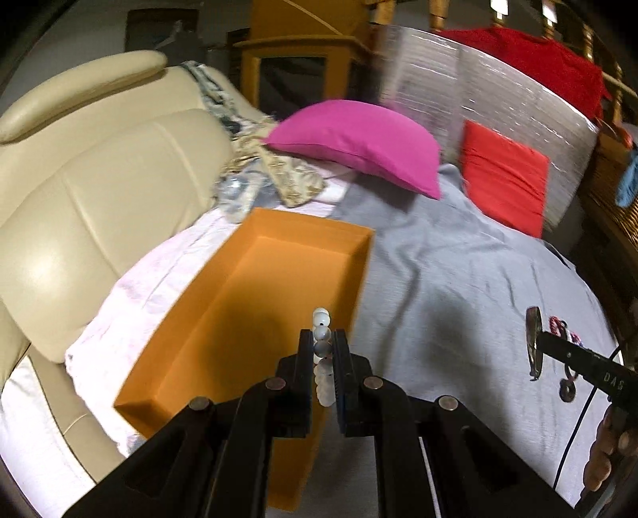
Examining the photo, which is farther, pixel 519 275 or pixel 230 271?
pixel 519 275

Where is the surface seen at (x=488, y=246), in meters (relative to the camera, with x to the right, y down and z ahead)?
(0.406, -0.067, 0.480)

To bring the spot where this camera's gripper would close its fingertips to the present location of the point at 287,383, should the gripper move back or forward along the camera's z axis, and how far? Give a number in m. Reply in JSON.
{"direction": "back", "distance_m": 0.054}

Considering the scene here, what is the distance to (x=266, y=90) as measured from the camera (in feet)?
2.620

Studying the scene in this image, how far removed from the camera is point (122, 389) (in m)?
0.168

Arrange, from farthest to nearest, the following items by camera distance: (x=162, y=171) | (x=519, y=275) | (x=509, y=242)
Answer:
(x=509, y=242) > (x=519, y=275) > (x=162, y=171)

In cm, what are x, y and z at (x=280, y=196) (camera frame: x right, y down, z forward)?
(-8.5, -17.6, 53.0)

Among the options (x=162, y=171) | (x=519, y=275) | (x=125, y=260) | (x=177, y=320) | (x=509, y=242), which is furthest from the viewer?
(x=509, y=242)

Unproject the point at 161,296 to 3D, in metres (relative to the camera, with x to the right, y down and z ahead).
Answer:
(-0.247, 0.036, 0.328)

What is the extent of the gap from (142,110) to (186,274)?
0.444 m

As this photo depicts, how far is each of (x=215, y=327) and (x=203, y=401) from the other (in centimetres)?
25.0

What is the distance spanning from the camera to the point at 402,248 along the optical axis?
435mm

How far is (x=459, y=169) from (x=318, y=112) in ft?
2.021

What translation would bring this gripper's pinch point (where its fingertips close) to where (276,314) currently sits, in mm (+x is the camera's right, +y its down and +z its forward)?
(-55, 19, 184)

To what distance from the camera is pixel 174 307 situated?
0.245 metres

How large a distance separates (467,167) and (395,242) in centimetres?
56.0

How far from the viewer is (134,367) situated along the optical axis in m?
0.187

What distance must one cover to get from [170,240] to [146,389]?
0.294 m

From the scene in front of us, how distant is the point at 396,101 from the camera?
0.763 m

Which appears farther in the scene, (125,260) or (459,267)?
(459,267)

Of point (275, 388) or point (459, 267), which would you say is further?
point (459, 267)

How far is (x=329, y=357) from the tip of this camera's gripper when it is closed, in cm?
1.9

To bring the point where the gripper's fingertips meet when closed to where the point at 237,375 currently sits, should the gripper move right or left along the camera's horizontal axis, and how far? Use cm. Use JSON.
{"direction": "left", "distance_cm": 9.2}

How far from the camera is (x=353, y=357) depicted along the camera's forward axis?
3.72 inches

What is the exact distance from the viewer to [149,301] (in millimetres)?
317

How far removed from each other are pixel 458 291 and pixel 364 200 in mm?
284

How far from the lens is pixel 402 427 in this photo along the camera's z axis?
54mm
